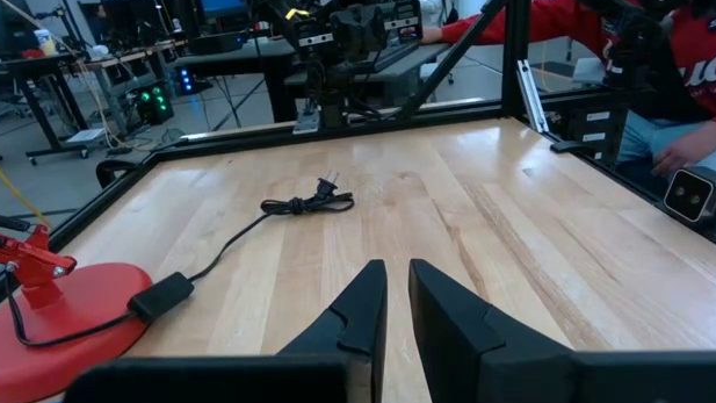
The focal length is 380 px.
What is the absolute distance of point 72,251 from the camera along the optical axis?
488mm

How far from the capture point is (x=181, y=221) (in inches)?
20.82

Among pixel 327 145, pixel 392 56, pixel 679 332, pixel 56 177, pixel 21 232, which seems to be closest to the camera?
pixel 679 332

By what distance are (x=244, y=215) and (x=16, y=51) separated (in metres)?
4.679

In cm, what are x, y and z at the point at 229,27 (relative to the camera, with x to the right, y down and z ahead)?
(-42.2, -57.0, 123.0)

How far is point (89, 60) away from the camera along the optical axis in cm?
396.8

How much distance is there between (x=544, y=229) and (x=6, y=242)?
502 millimetres

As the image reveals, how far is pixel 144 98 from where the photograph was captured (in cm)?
471.6

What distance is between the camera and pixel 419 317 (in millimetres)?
91

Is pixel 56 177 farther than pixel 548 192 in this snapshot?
Yes

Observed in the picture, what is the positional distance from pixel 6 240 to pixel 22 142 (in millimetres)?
5898

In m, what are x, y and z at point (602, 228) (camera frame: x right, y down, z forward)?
(0.258, 0.028, 0.393)

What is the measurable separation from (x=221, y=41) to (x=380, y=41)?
0.883m

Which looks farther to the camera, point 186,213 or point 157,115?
point 157,115

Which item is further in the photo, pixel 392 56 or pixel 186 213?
pixel 392 56

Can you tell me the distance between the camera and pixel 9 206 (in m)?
2.698

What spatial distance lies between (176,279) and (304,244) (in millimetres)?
138

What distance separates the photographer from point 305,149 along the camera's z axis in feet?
2.408

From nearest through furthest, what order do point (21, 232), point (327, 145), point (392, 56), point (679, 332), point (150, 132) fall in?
1. point (679, 332)
2. point (21, 232)
3. point (327, 145)
4. point (392, 56)
5. point (150, 132)

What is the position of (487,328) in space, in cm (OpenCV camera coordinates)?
(2.2, 2.2, 6.4)

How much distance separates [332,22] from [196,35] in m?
0.899

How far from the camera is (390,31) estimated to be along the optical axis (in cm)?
54.7

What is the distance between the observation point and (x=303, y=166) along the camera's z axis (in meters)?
0.660
